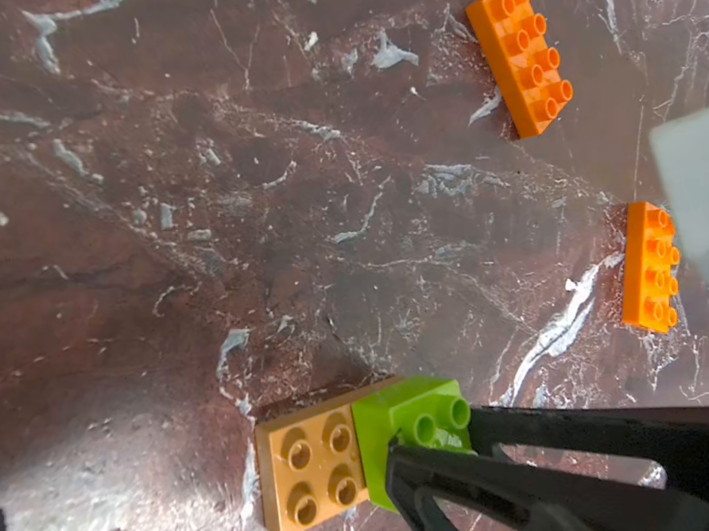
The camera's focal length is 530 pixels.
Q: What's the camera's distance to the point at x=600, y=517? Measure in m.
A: 0.116 m from the camera.
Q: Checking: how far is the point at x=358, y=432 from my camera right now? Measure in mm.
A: 179 mm.
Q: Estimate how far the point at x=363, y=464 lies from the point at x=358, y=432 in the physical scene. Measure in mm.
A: 10 mm or so.
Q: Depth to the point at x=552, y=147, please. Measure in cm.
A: About 28.5 cm.
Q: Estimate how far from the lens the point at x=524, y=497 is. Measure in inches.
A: The camera is 5.2 in from the point at x=524, y=497.
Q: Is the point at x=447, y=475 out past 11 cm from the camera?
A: yes
